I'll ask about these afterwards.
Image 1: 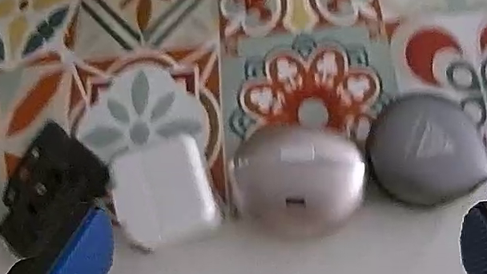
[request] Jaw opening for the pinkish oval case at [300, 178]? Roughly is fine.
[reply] 2 inches.
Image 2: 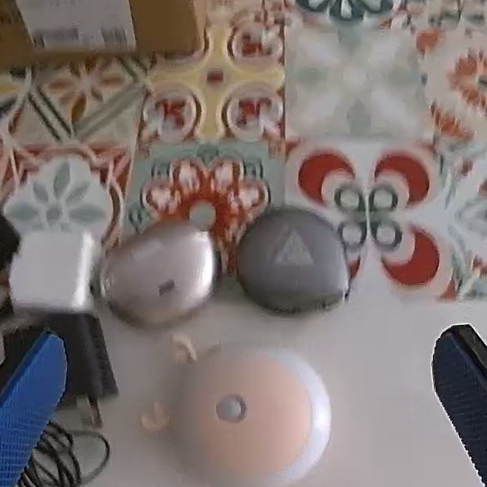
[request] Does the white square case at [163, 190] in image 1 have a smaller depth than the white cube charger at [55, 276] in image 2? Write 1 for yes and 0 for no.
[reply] 1
